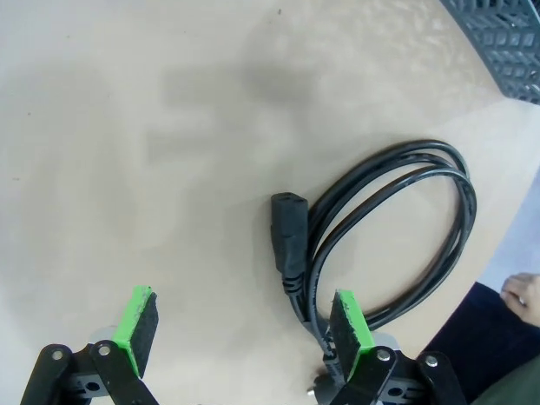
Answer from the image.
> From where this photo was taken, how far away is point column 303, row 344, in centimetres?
Approx. 22.3 cm
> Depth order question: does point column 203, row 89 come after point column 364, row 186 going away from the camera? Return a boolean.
False
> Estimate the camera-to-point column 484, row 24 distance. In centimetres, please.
Approx. 15.6 cm
